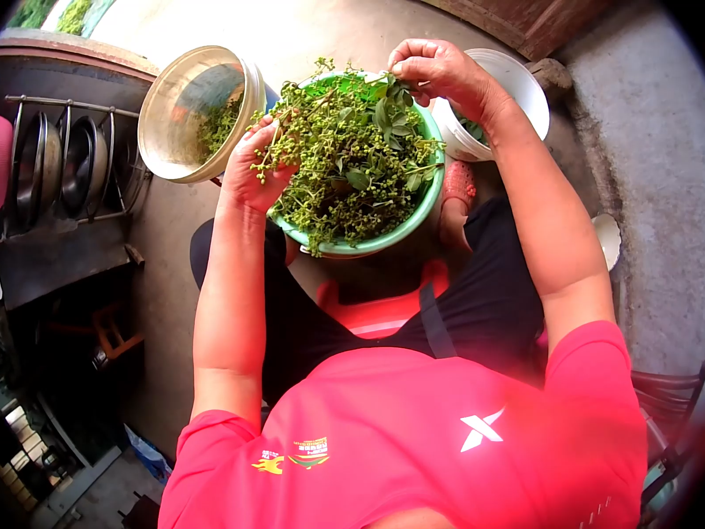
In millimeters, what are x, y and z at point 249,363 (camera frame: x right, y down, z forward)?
(-123, 119, 292)

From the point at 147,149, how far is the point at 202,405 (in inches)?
21.63

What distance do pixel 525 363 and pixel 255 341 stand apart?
0.388 meters

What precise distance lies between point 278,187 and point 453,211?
1.569 ft

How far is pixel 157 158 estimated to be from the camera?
45.4cm

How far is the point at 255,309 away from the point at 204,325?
0.068 metres

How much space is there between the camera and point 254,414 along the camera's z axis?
0.840 feet

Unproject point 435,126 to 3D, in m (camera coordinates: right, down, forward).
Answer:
(0.147, -0.238, 0.410)

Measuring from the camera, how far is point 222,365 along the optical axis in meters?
0.277

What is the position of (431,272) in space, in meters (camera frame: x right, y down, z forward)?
(0.216, 0.021, 0.721)

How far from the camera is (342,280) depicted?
83.0cm

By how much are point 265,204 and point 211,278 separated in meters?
0.110

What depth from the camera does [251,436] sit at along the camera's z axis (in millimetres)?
216

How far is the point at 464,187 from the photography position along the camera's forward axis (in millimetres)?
663

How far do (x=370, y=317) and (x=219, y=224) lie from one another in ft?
1.204

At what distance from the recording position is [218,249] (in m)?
0.286

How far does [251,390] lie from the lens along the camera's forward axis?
0.279m

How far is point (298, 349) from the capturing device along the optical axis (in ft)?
1.497
